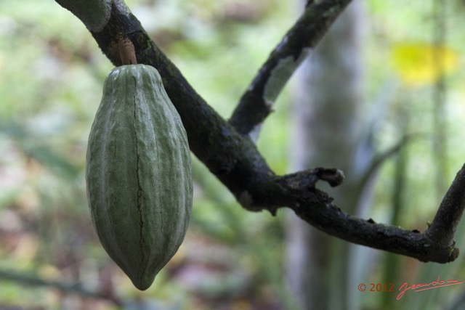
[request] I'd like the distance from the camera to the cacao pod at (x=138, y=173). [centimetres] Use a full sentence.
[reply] Measured from the camera, the cacao pod at (x=138, y=173) is 69.2 cm away.
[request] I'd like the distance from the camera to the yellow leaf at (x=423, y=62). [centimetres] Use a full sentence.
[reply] Measured from the camera, the yellow leaf at (x=423, y=62) is 209.6 cm away.
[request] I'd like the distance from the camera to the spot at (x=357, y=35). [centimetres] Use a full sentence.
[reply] Measured from the camera, the spot at (x=357, y=35) is 187.5 cm away.
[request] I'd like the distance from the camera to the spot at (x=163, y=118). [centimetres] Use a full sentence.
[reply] Measured from the camera, the spot at (x=163, y=118) is 71.2 cm away.
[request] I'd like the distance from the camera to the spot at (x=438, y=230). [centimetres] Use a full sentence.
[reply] Measured from the camera, the spot at (x=438, y=230) is 70.8 cm away.
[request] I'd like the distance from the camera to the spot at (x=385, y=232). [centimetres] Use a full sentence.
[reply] Measured from the camera, the spot at (x=385, y=232) is 72.2 cm away.
